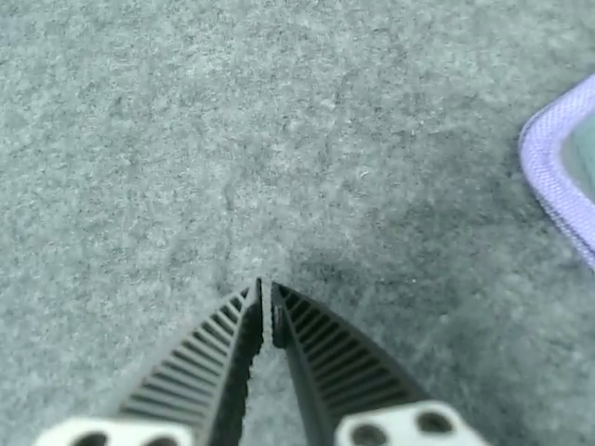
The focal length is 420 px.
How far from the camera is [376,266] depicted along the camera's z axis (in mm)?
162

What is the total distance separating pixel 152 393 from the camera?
85mm

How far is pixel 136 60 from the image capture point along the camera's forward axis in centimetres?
21.6

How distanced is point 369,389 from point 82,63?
0.218 metres

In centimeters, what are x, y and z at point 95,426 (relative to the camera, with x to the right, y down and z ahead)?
(-3.4, 3.5, 7.3)

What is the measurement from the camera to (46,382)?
16.2cm

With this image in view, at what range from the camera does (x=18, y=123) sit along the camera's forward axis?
21.0 cm

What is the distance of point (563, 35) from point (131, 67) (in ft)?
0.679

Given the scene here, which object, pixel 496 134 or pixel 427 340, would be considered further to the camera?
pixel 496 134

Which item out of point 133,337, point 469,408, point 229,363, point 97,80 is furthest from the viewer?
point 97,80

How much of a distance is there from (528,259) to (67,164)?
0.663 feet

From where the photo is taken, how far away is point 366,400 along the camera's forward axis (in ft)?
0.271

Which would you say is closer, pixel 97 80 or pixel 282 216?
pixel 282 216

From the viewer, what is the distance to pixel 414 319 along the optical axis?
0.154m

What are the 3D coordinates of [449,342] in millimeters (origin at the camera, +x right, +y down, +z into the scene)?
(55, 42, 150)

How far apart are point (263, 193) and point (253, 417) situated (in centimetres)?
8.7

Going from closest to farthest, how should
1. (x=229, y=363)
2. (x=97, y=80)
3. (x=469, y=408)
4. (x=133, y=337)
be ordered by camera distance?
(x=229, y=363)
(x=469, y=408)
(x=133, y=337)
(x=97, y=80)

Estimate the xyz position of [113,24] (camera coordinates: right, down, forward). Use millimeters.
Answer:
(-98, -107, 227)

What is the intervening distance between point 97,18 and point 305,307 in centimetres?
20.8

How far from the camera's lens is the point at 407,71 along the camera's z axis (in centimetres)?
19.4

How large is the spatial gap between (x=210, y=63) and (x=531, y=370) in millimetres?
190

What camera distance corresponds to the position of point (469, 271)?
157 millimetres

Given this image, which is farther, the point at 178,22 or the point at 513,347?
the point at 178,22
